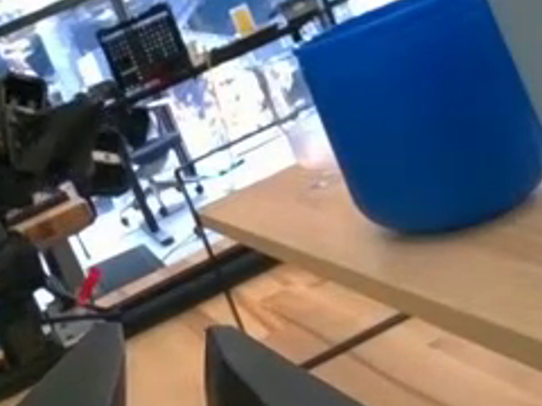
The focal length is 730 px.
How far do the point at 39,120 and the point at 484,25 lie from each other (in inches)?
15.93

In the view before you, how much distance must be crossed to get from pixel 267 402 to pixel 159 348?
0.645 m

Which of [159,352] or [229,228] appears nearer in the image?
[229,228]

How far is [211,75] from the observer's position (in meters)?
4.563

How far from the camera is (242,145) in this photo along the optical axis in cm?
466.1

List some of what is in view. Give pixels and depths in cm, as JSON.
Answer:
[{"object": "blue mug", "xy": [430, 111], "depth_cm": 29.4}]

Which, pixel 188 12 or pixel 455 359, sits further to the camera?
pixel 188 12

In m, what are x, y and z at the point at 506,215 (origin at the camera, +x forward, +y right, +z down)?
(0.315, 0.090, 0.005)

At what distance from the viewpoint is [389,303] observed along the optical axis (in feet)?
0.965

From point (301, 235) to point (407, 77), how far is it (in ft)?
0.396

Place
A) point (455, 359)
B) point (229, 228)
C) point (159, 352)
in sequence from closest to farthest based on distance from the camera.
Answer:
point (229, 228), point (455, 359), point (159, 352)

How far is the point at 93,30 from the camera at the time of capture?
14.335ft

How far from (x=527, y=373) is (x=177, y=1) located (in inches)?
168.47

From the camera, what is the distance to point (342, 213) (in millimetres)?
396

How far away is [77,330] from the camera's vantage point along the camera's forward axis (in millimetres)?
751

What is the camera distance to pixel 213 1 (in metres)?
4.536

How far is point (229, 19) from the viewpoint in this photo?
4575 millimetres

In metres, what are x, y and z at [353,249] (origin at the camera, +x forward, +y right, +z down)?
(0.342, 0.035, 0.021)
